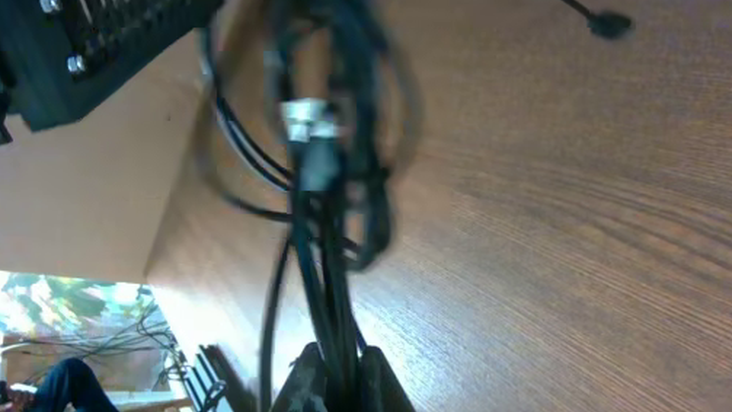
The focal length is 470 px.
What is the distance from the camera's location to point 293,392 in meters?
0.071

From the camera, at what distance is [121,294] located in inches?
96.99

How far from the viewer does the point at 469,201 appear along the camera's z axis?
380 mm

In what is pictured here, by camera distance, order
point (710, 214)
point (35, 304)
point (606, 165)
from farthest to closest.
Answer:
point (35, 304) → point (606, 165) → point (710, 214)

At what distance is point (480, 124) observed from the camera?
1.276ft

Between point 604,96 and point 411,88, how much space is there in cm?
18.9

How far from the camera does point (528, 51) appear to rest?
0.370m

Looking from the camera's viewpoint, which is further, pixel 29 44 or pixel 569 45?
pixel 569 45

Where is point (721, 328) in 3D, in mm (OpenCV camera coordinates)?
(182, 63, 246)

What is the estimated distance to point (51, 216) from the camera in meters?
0.779

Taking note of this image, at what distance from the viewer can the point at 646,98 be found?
29.7 centimetres

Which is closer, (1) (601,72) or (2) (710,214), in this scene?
(2) (710,214)

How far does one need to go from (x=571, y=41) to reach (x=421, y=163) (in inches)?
6.05

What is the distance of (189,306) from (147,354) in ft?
6.811

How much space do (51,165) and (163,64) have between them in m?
0.249

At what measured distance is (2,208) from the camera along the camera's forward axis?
0.732m

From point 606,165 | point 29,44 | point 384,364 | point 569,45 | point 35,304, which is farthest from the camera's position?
point 35,304

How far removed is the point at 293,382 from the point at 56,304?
2734 millimetres

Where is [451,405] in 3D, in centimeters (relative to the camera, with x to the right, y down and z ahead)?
(6.3, 14.7, 35.1)

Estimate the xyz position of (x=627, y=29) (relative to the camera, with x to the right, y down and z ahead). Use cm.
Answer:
(17.4, -11.8, 31.5)

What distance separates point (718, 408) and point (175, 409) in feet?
7.760

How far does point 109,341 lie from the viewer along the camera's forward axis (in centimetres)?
239.3

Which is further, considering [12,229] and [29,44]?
[12,229]
